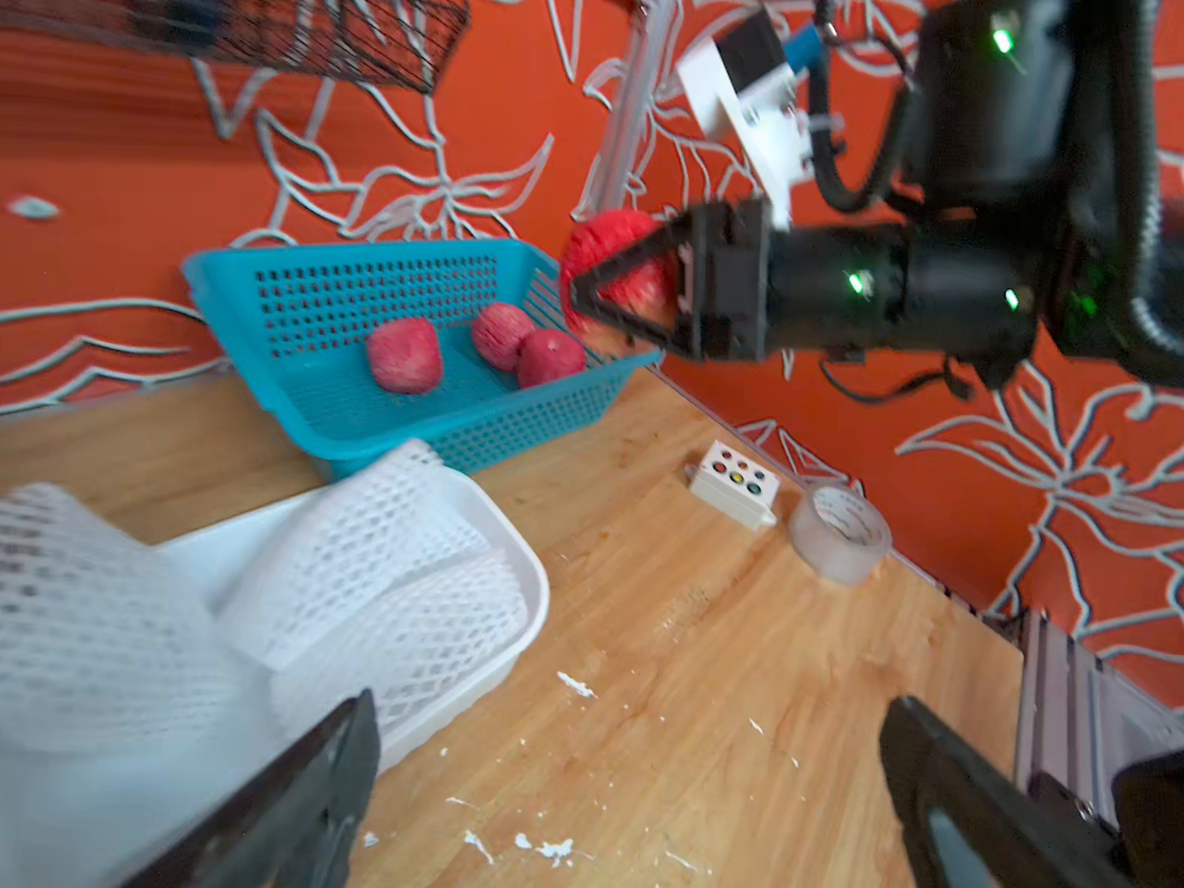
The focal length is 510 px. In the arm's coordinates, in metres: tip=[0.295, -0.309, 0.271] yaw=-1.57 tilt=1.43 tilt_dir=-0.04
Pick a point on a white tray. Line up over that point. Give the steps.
White tray: pixel (77, 817)
Where the gripper would land: below the picture
Gap right in the picture ≈ -0.194 m
Gap up in the picture ≈ 0.044 m
Picture right, in the arm's axes = (cos(yaw), sin(yaw)) = (cos(-1.57), sin(-1.57)) = (0.001, -1.000)
Picture up, in the arm's axes = (-sin(yaw), cos(yaw)) = (1.000, 0.001)
Move = gap right × picture right + gap up × picture up = -0.194 × (0.001, -1.000) + 0.044 × (1.000, 0.001) = (0.044, 0.194) m
New position = tip + move = (0.295, -0.309) + (0.044, 0.194) = (0.339, -0.115) m
Length of the move = √(0.044² + 0.194²) = 0.199 m
Already lined up (within 0.02 m)? 0.199 ≥ 0.02, so no
